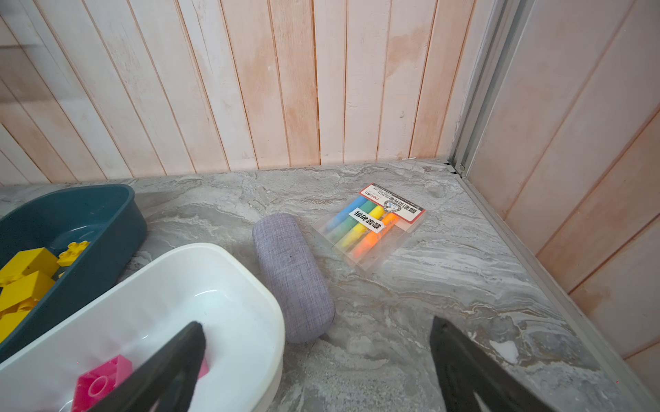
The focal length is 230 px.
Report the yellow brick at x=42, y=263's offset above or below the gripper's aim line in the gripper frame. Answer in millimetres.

down: 109 mm

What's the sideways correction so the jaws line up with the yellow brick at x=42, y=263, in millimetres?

left: 343 mm

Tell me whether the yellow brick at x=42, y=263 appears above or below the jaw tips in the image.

above

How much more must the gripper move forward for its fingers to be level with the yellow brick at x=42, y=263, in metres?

0.170 m

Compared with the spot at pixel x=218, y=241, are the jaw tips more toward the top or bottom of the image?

bottom

